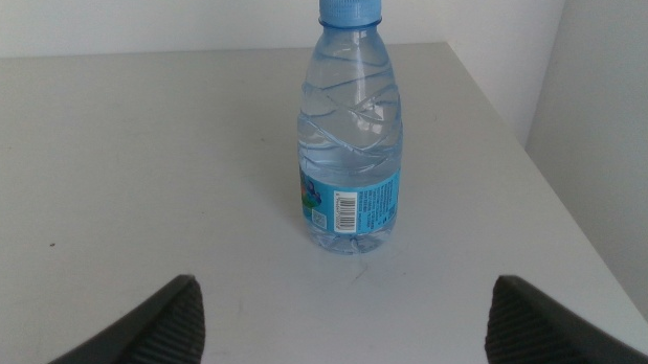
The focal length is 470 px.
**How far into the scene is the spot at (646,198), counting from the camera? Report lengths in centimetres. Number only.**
50

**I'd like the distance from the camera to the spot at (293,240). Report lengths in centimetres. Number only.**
34

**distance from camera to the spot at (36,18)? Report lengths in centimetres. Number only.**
57

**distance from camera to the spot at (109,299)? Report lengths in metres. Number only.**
0.29

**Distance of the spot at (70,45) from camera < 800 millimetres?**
yes

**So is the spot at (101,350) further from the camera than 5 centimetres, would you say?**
yes

